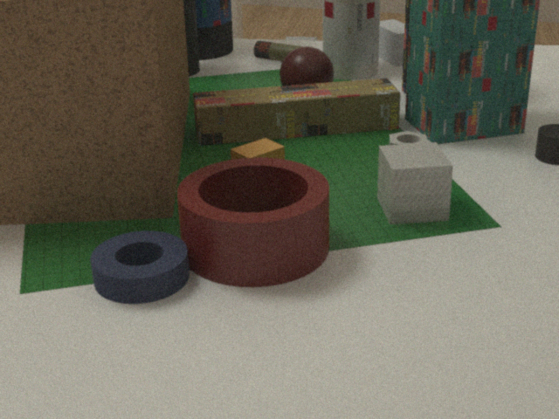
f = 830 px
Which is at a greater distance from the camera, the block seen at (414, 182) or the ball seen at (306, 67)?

My answer is the ball.

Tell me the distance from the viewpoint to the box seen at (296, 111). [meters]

That's 0.768 m.

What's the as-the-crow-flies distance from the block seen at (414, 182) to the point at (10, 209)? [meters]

Close to 0.304 m.

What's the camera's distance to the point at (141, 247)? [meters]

0.569 m from the camera.

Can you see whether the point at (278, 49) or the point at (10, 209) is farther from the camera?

I think the point at (278, 49).

